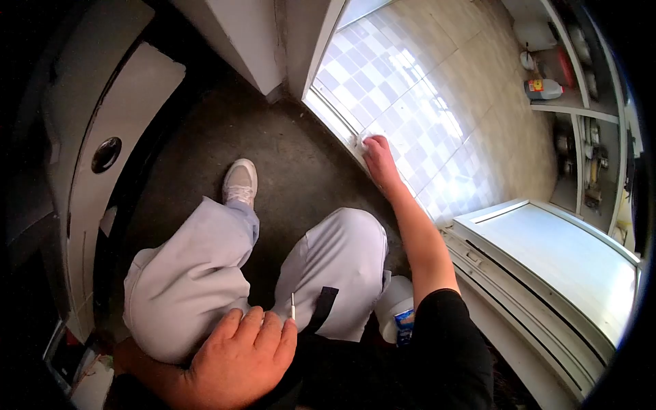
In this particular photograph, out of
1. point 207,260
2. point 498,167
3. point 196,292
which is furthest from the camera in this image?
point 498,167

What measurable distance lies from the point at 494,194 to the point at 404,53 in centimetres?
77.3

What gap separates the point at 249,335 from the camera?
0.175 metres

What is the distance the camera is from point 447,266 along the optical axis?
33.1 centimetres

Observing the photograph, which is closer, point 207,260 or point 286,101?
point 207,260

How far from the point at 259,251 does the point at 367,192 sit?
1.342 feet

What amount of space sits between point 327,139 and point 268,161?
0.597 ft

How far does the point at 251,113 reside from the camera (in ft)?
1.756

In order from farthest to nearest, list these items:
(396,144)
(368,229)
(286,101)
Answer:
(396,144) > (286,101) > (368,229)

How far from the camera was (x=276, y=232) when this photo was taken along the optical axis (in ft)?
2.157

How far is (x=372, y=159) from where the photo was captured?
0.537 meters

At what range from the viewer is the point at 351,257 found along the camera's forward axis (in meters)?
0.352

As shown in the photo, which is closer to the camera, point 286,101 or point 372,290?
point 372,290

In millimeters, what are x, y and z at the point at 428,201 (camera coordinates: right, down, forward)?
(370, -14, 711)

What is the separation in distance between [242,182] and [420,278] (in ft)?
1.613

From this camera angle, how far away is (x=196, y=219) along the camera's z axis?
0.263 m

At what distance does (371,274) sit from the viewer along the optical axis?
1.180 ft

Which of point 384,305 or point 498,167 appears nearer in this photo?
point 384,305

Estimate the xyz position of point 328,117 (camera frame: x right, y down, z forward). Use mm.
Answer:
(5, -231, 526)

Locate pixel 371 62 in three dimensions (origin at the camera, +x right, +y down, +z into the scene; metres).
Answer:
(0.139, -0.452, 0.546)

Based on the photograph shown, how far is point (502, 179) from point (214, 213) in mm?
1179

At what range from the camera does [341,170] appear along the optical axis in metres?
0.632

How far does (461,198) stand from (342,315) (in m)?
0.712
